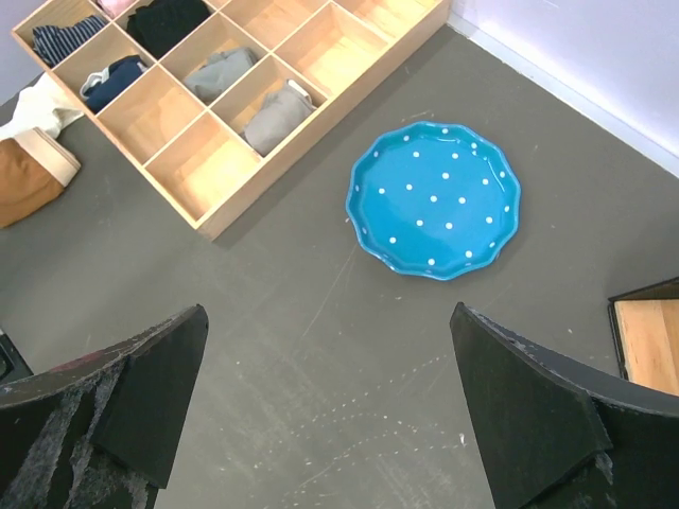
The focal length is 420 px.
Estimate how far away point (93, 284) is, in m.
0.523
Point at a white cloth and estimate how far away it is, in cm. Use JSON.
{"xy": [46, 108], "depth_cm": 58.0}
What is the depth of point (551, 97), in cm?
52.5
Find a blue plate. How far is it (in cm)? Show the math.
Position in the image: (432, 200)
Endpoints: (351, 187), (518, 213)
Size in the image = √((518 − 351)² + (213 − 187)²) = 169 px
True size ≈ 19.4 cm
Depth = focal length × true size / size in the image = 420 × 19.4 / 169 = 48.2 cm
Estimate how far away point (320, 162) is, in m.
0.534
